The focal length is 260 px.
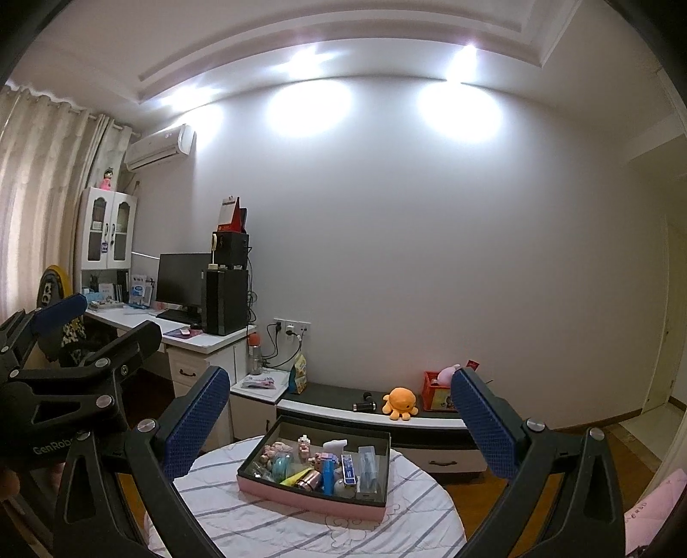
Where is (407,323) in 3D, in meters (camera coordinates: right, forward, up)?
(0.404, 1.501, -0.172)

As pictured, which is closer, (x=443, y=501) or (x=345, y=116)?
(x=443, y=501)

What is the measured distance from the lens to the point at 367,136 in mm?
1451

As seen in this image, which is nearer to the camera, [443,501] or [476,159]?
[443,501]

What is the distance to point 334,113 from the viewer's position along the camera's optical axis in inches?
58.01

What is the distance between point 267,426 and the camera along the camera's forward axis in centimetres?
129.8

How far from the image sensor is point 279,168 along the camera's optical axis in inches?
61.87

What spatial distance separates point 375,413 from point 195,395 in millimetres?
1351

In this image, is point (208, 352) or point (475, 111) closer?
point (208, 352)

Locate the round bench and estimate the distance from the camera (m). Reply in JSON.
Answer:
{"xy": [266, 514], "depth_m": 0.334}

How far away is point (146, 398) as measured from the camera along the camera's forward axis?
165.6 cm

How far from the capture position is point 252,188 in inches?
63.70

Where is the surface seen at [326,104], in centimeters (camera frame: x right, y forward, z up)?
(-8.0, 147.7, 130.1)

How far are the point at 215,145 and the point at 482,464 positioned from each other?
9.159ft

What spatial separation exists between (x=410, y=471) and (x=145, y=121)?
319.2 cm

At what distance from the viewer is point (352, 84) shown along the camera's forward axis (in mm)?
1428

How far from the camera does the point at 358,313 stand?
1549mm

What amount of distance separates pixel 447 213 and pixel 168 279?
1.903m

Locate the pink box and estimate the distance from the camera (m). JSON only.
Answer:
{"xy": [315, 500], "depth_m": 0.358}
